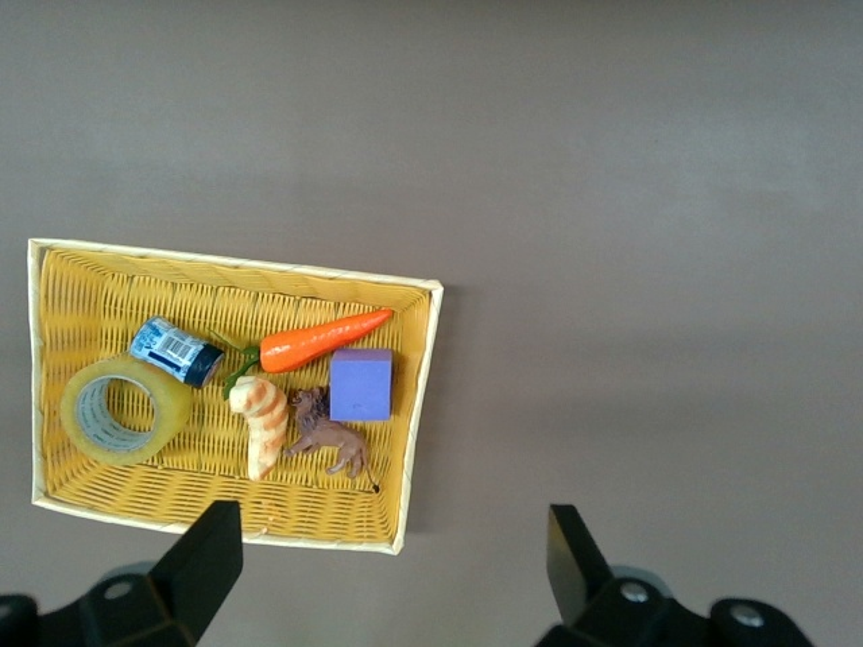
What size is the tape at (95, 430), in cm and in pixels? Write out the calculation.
Real size ≈ 11.7 cm
Opposite edges: (67, 384), (173, 437)
Size in the image = √((173 - 67)² + (437 - 384)²) = 119 px
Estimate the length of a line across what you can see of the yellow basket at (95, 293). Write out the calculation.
Real size ≈ 38.5 cm
Opposite edges: (32, 377), (418, 420)
Size in the image = √((418 - 32)² + (420 - 377)²) = 388 px
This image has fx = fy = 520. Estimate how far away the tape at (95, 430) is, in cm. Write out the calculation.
Depth = focal length · real size / size in the image = 520 · 11.7 / 119 = 51.1 cm
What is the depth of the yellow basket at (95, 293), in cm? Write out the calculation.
Depth = focal length · real size / size in the image = 520 · 38.5 / 388 = 51.6 cm
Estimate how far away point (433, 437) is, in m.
0.597
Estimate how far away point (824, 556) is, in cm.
63.9
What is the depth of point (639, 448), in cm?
60.7
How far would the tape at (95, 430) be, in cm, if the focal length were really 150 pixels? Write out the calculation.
Depth = focal length · real size / size in the image = 150 · 11.7 / 119 = 14.7 cm
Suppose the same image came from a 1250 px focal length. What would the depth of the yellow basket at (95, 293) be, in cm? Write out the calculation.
Depth = focal length · real size / size in the image = 1250 · 38.5 / 388 = 124.0 cm
